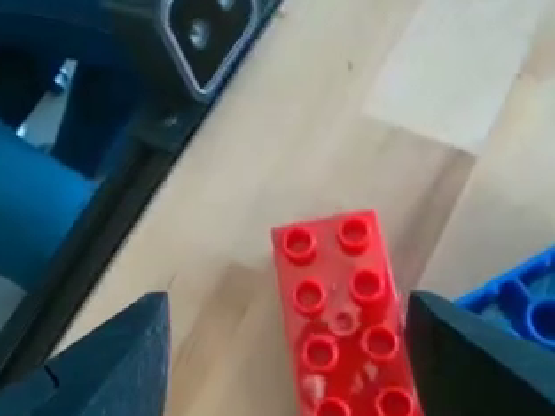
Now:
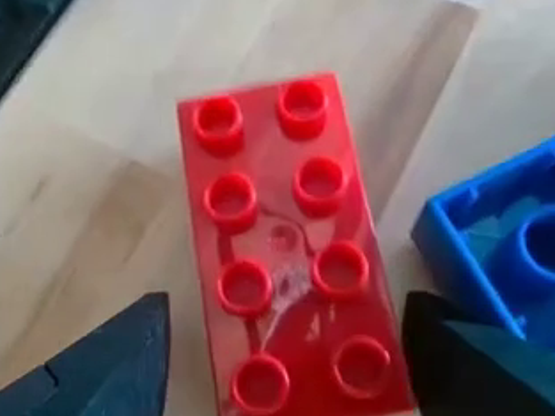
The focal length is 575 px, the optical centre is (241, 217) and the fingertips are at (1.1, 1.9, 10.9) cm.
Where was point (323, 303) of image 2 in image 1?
[370, 364]
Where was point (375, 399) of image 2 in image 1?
out of view
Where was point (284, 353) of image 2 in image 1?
[345, 396]
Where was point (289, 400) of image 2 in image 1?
out of view
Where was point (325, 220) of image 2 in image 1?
[370, 311]
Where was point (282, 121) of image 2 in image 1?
[341, 244]
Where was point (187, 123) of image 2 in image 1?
[278, 244]
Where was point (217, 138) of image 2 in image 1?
[299, 256]
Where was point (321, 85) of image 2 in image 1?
[366, 220]
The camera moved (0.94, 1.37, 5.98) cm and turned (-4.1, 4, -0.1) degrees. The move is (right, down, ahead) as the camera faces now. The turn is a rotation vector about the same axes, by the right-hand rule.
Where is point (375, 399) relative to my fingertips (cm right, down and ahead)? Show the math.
Same point in image 1: out of view, so can't triangulate
Depth ≈ 8.9 cm
Right of the camera = (x - centre x) × depth / focal length = (375 - 241) × 8.9 / 575 = 2.1 cm
Down from the camera = (y - centre y) × depth / focal length = (399 - 217) × 8.9 / 575 = 2.8 cm
From the fingertips = (right, down, depth) - fingertips = (2.1, 2.8, 8.9) - (1.1, 1.9, 10.9) = (1.0, 0.9, -2.0) cm
Between the fingers? yes
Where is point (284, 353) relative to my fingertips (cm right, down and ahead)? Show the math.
Same point in image 1: (345, 396)
Lens distortion: small
With the camera's turn undone = (345, 396) rotated by (4.1, -4, 0.1) degrees = (302, 350)
Disparity in x = 302 - 284 = 18 px
Pixels from centre = 302 - 241 = 61 px
Depth = (focal length × move right - pixels from centre × move ahead) / disparity = (575 × 0.94 - 61 × 5.98) / 18 = (540.5 - 364.78) / 18 = 175.72 / 18 = 9.8 cm
Right of the camera = (x - centre x) × depth / focal length = (284 - 241) × 9.8 / 575 = 0.7 cm
Down from the camera = (y - centre y) × depth / focal length = (353 - 217) × 9.8 / 575 = 2.3 cm
From the fingertips = (right, down, depth) - fingertips = (0.7, 2.3, 9.8) - (1.1, 1.9, 10.9) = (-0.4, 0.4, -1.1) cm
Between the fingers? yes
